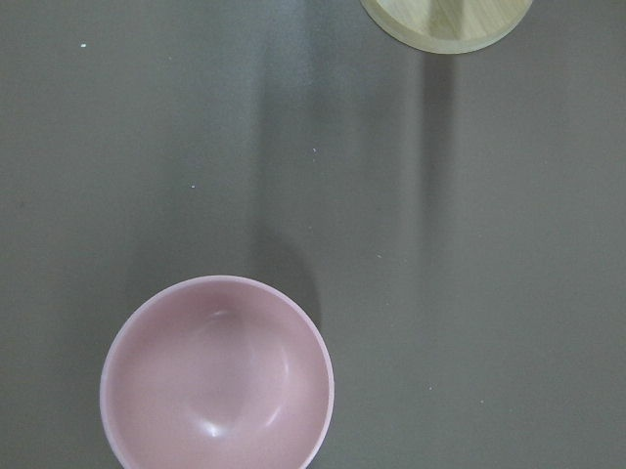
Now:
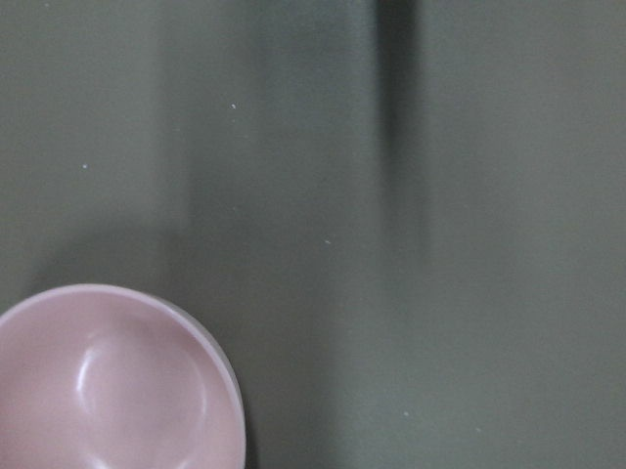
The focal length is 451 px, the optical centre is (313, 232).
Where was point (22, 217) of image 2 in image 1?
[137, 223]
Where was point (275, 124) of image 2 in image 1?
[345, 165]
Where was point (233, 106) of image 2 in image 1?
[314, 149]
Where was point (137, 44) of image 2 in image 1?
[241, 94]
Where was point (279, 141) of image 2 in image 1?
[347, 178]
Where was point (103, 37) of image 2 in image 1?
[214, 86]
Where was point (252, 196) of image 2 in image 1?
[325, 219]
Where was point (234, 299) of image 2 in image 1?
[306, 297]
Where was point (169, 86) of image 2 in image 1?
[265, 129]
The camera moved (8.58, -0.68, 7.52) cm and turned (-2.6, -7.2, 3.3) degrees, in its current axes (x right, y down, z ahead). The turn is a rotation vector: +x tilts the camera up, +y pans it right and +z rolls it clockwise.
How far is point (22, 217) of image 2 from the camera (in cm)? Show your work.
In image 1: (137, 223)
Lens distortion: small
With the camera's turn undone = (137, 223) rotated by (2.6, 7.2, -3.3) degrees = (199, 211)
Shift in x = 199 - 22 = 177 px
Pixels from centre = 199 - 313 = -114 px
Depth = (focal length × move right - pixels from centre × move ahead) / shift = (451 × 8.58 - (-114) × 7.52) / 177 = (3869.58 - (-857.28)) / 177 = 4726.86 / 177 = 26.7 cm
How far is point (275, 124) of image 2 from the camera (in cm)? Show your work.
In image 1: (345, 165)
Lens distortion: small
With the camera's turn undone = (345, 165) rotated by (2.6, 7.2, -3.3) degrees = (399, 139)
Shift in x = 399 - 275 = 124 px
Pixels from centre = 399 - 313 = 86 px
Depth = (focal length × move right - pixels from centre × move ahead) / shift = (451 × 8.58 - 86 × 7.52) / 124 = (3869.58 - 646.72) / 124 = 3222.86 / 124 = 26.0 cm
